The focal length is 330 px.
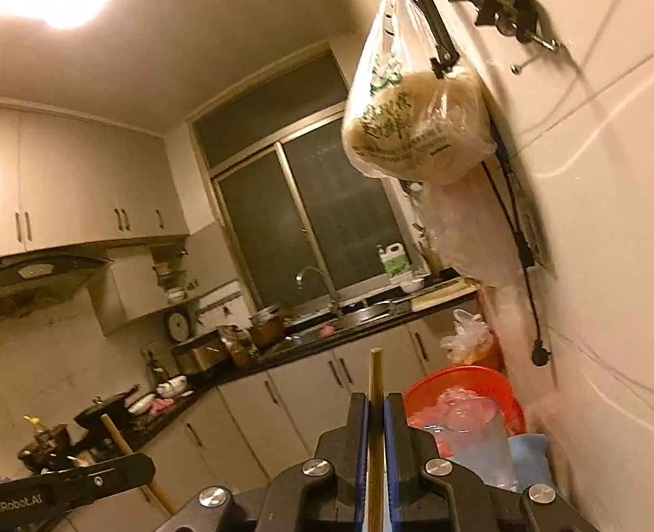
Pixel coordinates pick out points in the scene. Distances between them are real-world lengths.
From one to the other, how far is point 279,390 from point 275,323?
0.498m

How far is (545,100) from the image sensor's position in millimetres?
258

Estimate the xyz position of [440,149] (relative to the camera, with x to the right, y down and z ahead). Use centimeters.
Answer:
(15.2, -16.7, 42.8)

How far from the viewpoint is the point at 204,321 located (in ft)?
7.487

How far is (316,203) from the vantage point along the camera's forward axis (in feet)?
7.007

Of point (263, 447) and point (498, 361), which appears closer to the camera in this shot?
point (498, 361)

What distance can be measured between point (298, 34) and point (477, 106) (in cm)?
195.6

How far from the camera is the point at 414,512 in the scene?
60 mm

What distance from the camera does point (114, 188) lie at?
1.647 m

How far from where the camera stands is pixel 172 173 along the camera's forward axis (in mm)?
2262

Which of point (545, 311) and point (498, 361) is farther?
point (498, 361)

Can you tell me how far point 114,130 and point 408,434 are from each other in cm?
240.8

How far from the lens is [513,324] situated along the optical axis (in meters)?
0.783

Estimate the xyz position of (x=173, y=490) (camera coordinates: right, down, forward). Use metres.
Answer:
(-0.701, 0.912, 1.080)

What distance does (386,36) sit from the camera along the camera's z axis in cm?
44.6

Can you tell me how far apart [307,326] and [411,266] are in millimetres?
742
